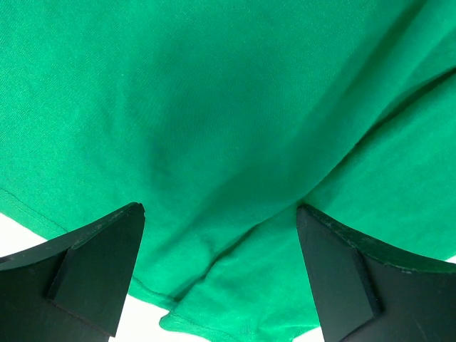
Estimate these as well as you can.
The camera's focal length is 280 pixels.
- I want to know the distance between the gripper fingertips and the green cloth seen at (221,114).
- 48 millimeters away.
